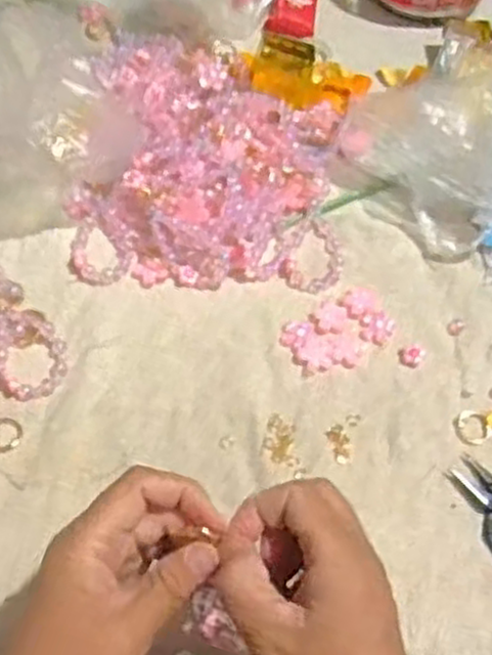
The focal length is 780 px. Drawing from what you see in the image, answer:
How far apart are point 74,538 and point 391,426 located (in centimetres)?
23.0

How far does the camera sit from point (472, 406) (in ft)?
1.66

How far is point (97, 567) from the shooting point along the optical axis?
0.34 m

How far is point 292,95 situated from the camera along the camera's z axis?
608 millimetres

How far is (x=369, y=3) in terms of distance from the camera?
702 mm

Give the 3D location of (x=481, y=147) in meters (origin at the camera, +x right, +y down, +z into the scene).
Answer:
(0.159, -0.121, 0.527)

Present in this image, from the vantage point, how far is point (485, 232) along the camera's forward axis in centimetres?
55.1

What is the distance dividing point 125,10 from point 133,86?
0.264 feet

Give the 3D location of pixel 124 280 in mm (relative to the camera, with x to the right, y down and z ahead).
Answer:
(-85, -32, 546)

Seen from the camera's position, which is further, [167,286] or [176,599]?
[167,286]

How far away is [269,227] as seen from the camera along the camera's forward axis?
0.57 m

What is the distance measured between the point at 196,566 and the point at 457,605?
0.17 m

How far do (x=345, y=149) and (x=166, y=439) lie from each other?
0.26m

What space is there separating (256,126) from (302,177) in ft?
0.16

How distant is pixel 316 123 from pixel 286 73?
0.04m

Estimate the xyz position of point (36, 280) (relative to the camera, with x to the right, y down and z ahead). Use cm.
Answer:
(-14.6, -3.2, 54.5)

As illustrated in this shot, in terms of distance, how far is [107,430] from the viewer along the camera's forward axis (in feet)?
1.61

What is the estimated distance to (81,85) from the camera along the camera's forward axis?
0.49 metres

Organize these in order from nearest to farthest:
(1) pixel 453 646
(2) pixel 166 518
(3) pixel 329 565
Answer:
(3) pixel 329 565
(2) pixel 166 518
(1) pixel 453 646

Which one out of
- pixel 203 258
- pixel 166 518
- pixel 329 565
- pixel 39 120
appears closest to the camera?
pixel 329 565

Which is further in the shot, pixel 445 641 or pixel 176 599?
pixel 445 641

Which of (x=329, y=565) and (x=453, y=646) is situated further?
(x=453, y=646)

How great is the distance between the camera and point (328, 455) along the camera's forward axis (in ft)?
1.59
